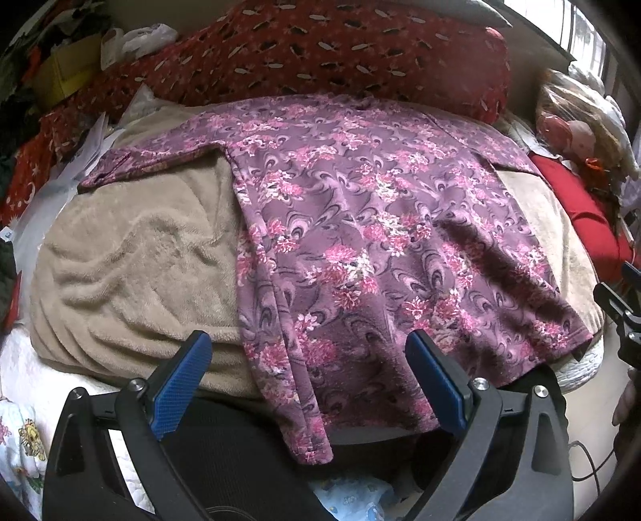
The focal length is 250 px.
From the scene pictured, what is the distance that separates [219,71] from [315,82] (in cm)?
29.5

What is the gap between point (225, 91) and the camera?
0.572 m

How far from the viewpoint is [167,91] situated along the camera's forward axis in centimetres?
54.8

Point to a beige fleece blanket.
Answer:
[132,259]

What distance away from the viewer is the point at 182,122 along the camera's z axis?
0.520 metres

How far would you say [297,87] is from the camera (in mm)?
568

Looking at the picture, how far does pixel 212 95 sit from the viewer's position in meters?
0.582

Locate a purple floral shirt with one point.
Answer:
(359, 224)

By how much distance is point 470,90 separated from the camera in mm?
475

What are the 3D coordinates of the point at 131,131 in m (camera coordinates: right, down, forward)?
(-0.583, -0.424, 0.517)

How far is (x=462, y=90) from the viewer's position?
0.483 meters

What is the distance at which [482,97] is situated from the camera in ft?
1.574

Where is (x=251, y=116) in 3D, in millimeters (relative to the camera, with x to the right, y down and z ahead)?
(-145, -339, 464)

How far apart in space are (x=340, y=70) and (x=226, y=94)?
13.78 inches

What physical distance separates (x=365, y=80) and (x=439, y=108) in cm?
23.8

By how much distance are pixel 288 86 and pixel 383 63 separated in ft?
0.913
